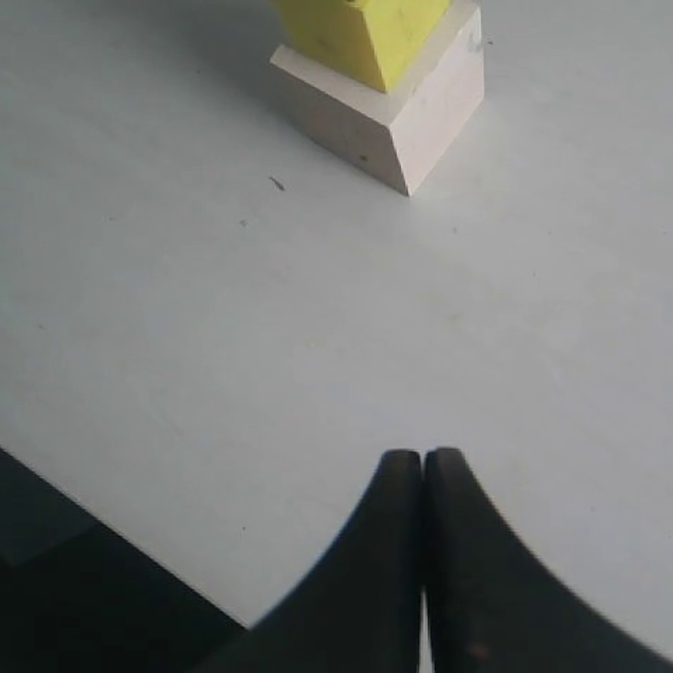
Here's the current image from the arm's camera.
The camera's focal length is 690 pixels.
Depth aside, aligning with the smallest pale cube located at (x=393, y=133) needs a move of 0.01 meters to the left and 0.04 meters up.
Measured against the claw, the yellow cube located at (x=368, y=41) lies left.
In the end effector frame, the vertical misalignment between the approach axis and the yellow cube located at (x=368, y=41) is 0.08 meters up.
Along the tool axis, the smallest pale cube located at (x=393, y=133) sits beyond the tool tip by 0.25 meters.
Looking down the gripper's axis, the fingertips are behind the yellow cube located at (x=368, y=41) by 0.23 meters.
